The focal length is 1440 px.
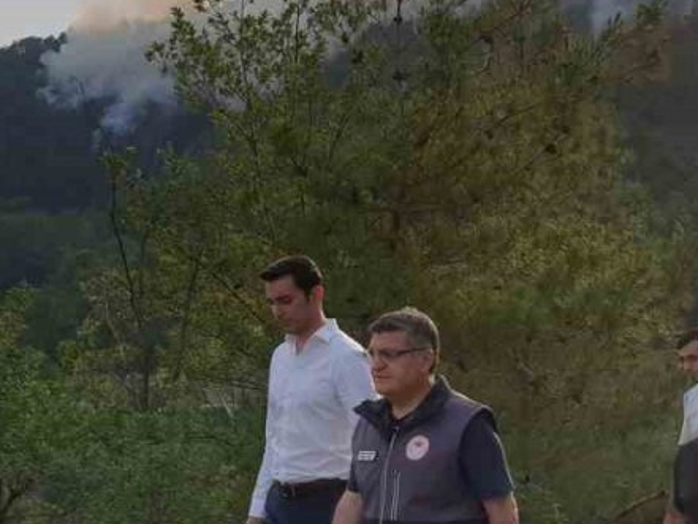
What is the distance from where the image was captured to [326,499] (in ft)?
17.6

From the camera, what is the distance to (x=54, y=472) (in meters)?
12.8

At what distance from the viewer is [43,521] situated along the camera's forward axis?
13.3 meters

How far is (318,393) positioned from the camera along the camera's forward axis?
5365 mm

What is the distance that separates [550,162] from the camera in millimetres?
11902

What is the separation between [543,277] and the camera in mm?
11838

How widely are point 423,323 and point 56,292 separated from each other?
24.8 meters

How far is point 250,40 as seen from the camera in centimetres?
1173

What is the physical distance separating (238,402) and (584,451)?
3.01m

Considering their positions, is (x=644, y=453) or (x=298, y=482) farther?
(x=644, y=453)

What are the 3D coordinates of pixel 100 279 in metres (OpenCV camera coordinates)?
(-3.06, 0.21, 17.63)

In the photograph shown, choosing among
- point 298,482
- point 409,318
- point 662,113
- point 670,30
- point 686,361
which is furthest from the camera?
point 662,113

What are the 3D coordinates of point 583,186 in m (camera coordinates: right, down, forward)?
(2.06, -0.67, 12.62)

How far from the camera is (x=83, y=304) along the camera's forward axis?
23.8m

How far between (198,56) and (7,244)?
6442 centimetres

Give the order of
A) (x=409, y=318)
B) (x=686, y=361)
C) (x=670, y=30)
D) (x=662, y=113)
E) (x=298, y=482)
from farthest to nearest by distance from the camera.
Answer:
(x=662, y=113) → (x=670, y=30) → (x=686, y=361) → (x=298, y=482) → (x=409, y=318)

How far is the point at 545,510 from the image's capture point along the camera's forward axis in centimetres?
1148

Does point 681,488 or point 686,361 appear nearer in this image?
point 681,488

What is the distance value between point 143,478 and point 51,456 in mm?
1672

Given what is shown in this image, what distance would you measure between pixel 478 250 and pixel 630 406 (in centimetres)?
242

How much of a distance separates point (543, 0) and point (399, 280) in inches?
108

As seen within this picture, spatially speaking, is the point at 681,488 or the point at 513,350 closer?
the point at 681,488

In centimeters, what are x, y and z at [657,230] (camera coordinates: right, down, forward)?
(411, -43, 1916)
